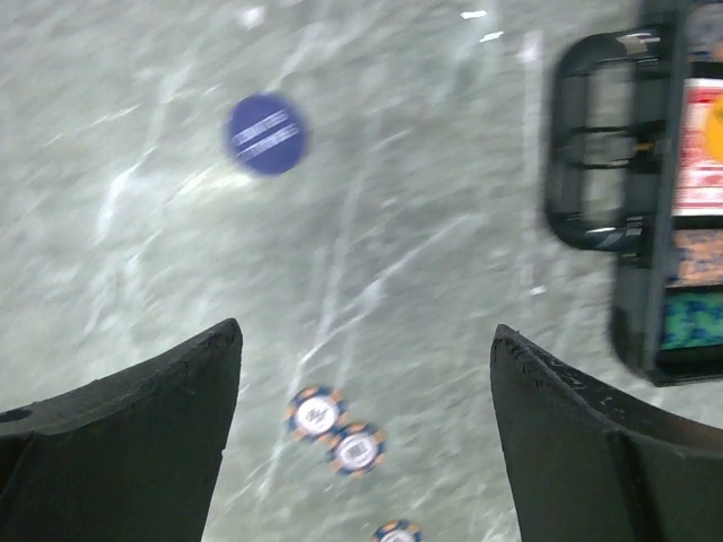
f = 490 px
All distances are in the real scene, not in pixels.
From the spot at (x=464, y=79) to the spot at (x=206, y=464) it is 27.8 cm.
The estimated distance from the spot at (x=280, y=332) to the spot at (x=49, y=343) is 13.9 cm.
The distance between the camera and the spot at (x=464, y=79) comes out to 31.2 cm.
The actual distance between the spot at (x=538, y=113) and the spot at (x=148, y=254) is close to 26.8 cm.
